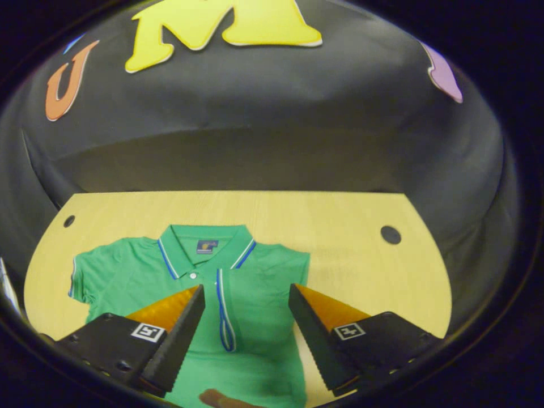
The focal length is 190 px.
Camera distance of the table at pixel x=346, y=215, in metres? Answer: About 0.384 metres.
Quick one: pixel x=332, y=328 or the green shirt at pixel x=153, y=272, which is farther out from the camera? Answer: The green shirt at pixel x=153, y=272.
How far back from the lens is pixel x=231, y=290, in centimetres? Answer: About 23.4 centimetres.
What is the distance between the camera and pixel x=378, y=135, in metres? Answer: About 0.282 metres.
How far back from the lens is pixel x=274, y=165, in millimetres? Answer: About 353 millimetres.
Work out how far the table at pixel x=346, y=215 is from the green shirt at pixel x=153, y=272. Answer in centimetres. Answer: About 40.6 centimetres.
